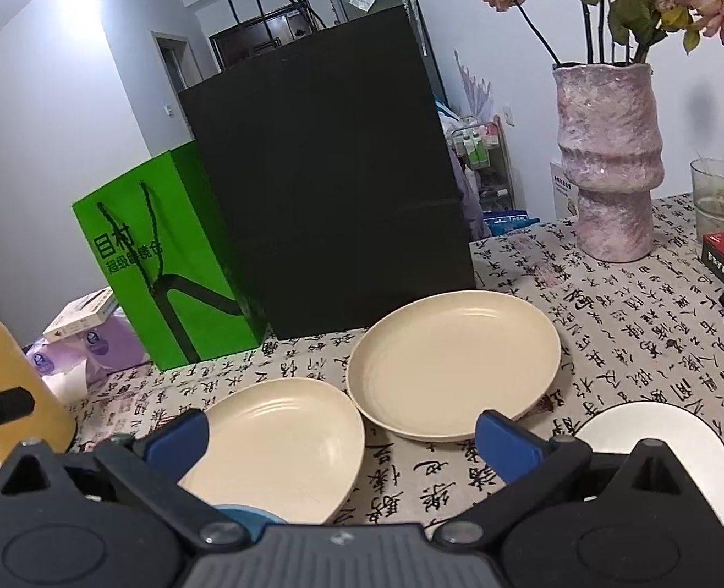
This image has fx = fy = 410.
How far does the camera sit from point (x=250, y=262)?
465 mm

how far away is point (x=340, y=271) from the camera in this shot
454 mm

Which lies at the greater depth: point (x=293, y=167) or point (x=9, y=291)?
Point (x=9, y=291)

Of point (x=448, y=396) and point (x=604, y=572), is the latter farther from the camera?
No

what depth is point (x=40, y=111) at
2075 mm

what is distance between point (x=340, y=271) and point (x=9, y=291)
3941 mm

